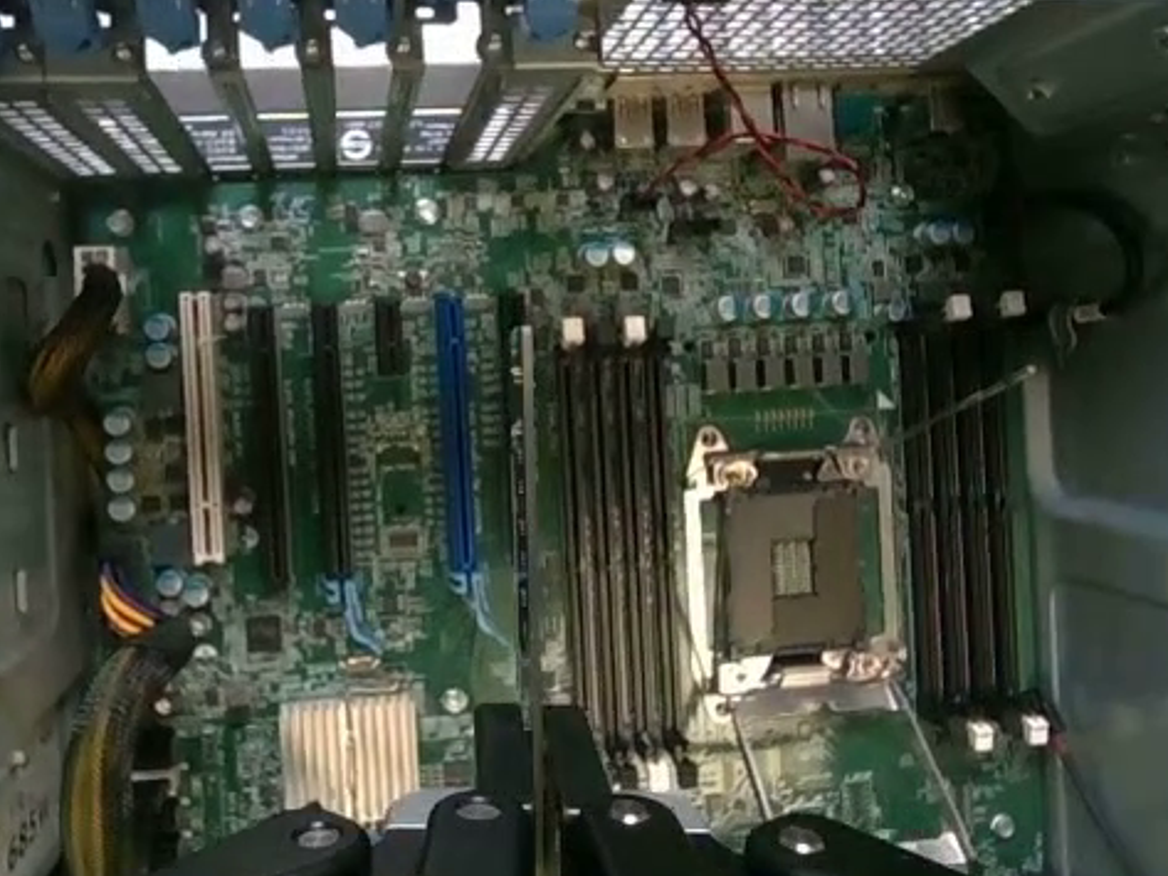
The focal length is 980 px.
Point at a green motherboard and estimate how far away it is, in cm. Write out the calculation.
Pixel: (692, 312)
Edges: (105, 555), (905, 494)
Span in the image = √((905 − 105)² + (555 − 494)²) = 802 px
Real span ≈ 27.5 cm
Distance = focal length × real span / span in the image = 980 × 27.5 / 802 = 33.6 cm
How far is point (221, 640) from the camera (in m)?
0.318
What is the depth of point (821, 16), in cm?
25.5
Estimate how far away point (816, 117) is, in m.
0.311
